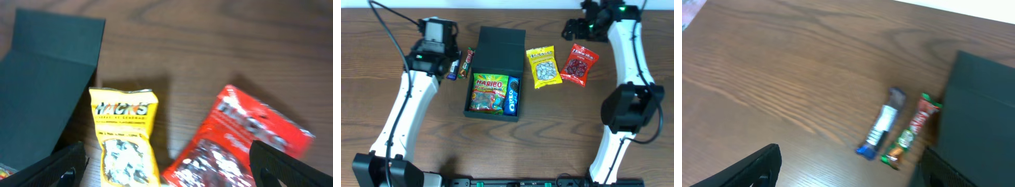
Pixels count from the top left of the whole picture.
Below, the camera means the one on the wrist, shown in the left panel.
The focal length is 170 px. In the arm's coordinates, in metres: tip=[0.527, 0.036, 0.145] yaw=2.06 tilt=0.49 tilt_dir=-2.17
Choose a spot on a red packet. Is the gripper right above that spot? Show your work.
Red packet: pixel (244, 145)
Spot straight below the gripper: (191, 117)
Gap right in the picture: about 0.065 m
Gap up in the picture: about -0.028 m
Picture right, in the arm's axes = (cos(yaw), sin(yaw)) = (cos(2.06), sin(2.06)) = (-0.470, 0.883)
Picture up, in the arm's axes = (-sin(yaw), cos(yaw)) = (-0.883, -0.470)
Move = gap right * picture right + gap up * picture up = 0.065 * (-0.470, 0.883) + (-0.028) * (-0.883, -0.470) = (-0.006, 0.071) m
New position = tip + move = (0.527, 0.036) + (-0.006, 0.071) = (0.521, 0.107) m
Distance to move = sqrt((-0.006)^2 + 0.071^2) = 0.071 m
Lined up (within 0.02 m)? 0.071 >= 0.02, so no
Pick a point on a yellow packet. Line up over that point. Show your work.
Yellow packet: pixel (127, 140)
Spot straight below the gripper: (191, 117)
Gap right in the picture: about -0.084 m
Gap up in the picture: about -0.031 m
Picture right, in the arm's axes = (cos(yaw), sin(yaw)) = (cos(2.06), sin(2.06)) = (-0.470, 0.883)
Picture up, in the arm's axes = (-sin(yaw), cos(yaw)) = (-0.883, -0.470)
Move = gap right * picture right + gap up * picture up = -0.084 * (-0.470, 0.883) + (-0.031) * (-0.883, -0.470) = (0.067, -0.060) m
New position = tip + move = (0.527, 0.036) + (0.067, -0.060) = (0.594, -0.024) m
Distance to move = sqrt(0.067^2 + (-0.060)^2) = 0.090 m
Already lined up (within 0.02 m)? 0.090 >= 0.02, so no
